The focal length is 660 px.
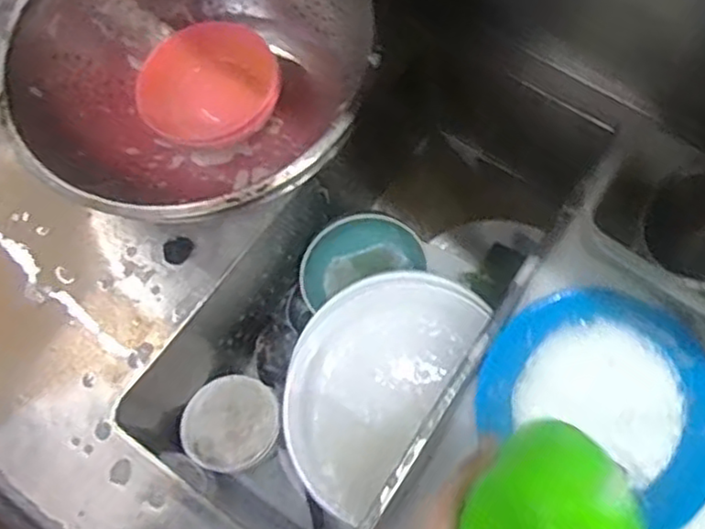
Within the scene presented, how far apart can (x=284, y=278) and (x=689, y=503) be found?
49.1 cm

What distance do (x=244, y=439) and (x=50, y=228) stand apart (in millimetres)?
292

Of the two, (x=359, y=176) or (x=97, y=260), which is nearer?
(x=97, y=260)

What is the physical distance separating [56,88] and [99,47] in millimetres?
63

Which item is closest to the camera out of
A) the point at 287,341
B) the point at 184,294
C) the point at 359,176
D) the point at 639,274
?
the point at 639,274

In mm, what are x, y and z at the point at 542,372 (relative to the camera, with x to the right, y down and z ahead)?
(188, 104, 637)

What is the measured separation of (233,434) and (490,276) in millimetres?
331

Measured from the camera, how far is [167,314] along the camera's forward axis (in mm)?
673

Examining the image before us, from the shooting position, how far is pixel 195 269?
2.240 ft

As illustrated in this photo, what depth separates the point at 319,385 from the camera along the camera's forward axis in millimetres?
751

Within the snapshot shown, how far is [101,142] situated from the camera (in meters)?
0.683

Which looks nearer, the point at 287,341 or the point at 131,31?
the point at 131,31

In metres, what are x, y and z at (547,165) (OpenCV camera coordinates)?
(0.316, -0.160, 1.017)

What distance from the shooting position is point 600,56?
87.0cm

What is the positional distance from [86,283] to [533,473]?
0.478 metres

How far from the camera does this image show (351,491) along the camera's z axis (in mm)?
729

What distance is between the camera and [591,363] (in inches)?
24.60

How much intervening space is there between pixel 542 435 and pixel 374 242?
430 millimetres

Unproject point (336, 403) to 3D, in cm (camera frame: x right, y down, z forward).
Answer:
(-1.1, 14.7, 74.7)

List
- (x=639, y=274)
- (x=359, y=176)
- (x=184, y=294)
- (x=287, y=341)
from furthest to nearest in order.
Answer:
1. (x=359, y=176)
2. (x=287, y=341)
3. (x=184, y=294)
4. (x=639, y=274)

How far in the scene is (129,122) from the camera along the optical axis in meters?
0.702

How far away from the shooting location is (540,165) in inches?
40.05
